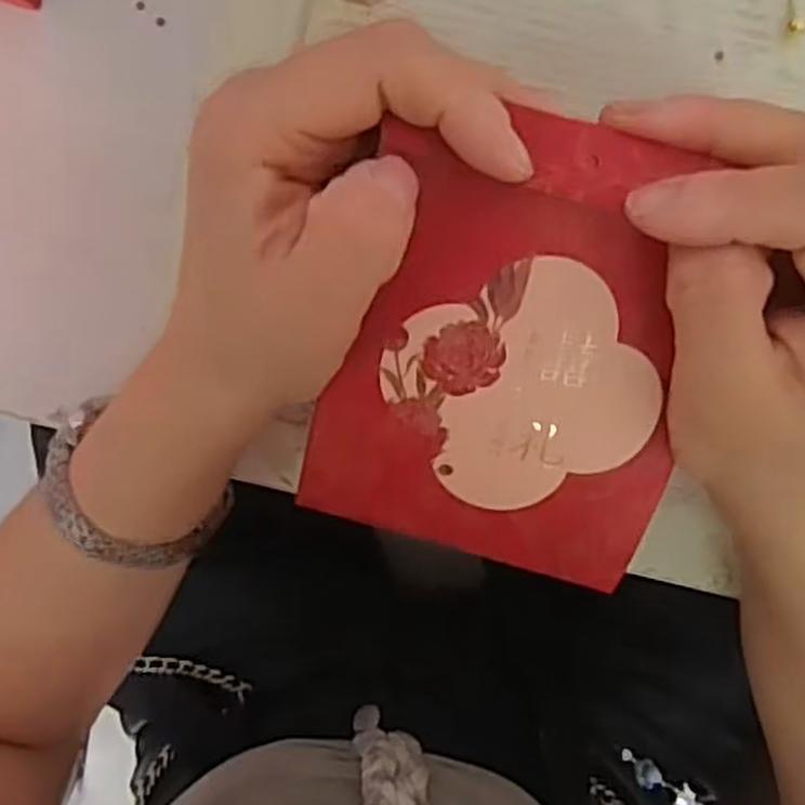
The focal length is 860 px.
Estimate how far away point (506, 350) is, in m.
0.224
